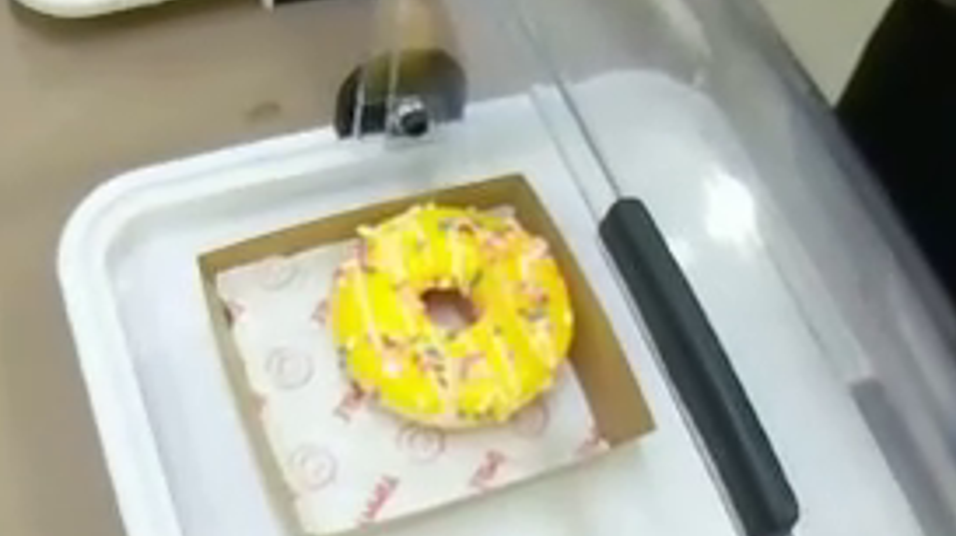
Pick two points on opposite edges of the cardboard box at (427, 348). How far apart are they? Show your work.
True size: about 14.5 cm
Opposite edges: (242, 407), (592, 296)
Size in pixels = sqrt((592 - 242)^2 + (407 - 296)^2) = 367 px
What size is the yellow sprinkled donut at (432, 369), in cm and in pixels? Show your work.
True size: about 9.2 cm
Opposite edges: (335, 304), (572, 329)
Size in pixels = sqrt((572 - 335)^2 + (329 - 304)^2) = 238 px
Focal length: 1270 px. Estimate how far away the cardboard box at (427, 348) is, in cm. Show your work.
Depth = focal length * true size / size in pixels = 1270 * 14.5 / 367 = 50.2 cm
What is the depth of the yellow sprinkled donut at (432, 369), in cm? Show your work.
Depth = focal length * true size / size in pixels = 1270 * 9.2 / 238 = 49.1 cm
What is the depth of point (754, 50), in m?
0.398
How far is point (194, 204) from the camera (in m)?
0.512
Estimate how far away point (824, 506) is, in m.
0.297
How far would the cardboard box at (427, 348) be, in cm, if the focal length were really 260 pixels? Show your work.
Depth = focal length * true size / size in pixels = 260 * 14.5 / 367 = 10.3 cm
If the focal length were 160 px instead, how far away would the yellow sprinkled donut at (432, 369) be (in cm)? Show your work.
Depth = focal length * true size / size in pixels = 160 * 9.2 / 238 = 6.2 cm
